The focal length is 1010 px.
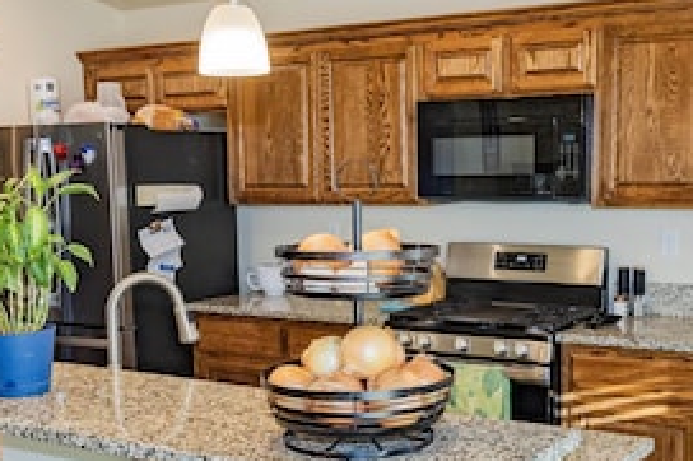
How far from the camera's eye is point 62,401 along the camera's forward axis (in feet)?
7.32

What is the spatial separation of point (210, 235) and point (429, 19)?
1575 mm

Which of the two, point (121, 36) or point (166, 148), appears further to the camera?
point (121, 36)

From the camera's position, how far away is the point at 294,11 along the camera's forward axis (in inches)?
204

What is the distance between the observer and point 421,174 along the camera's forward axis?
4.46 metres

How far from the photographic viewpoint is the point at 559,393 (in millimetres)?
3838

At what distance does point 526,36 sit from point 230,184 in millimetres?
1685

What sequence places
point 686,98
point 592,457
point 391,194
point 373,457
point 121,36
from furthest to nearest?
1. point 121,36
2. point 391,194
3. point 686,98
4. point 592,457
5. point 373,457

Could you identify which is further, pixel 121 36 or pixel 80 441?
pixel 121 36

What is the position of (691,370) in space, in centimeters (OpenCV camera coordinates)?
(125, 51, 358)

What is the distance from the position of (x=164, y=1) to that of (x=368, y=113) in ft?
5.38

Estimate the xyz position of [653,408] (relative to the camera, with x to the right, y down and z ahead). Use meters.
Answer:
(1.14, 0.66, 3.66)

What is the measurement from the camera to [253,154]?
16.3 ft

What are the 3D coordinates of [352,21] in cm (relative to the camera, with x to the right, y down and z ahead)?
(3, -101, 502)

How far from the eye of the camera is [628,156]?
400cm

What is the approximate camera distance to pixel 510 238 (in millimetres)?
4616

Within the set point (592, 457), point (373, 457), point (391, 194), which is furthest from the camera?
point (391, 194)

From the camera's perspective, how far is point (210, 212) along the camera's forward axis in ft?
16.8

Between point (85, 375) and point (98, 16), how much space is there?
11.7 ft

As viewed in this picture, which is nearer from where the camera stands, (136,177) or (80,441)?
(80,441)

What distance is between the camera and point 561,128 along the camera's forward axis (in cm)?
408

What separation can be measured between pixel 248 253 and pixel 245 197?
17.2 inches

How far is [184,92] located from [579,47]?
79.0 inches
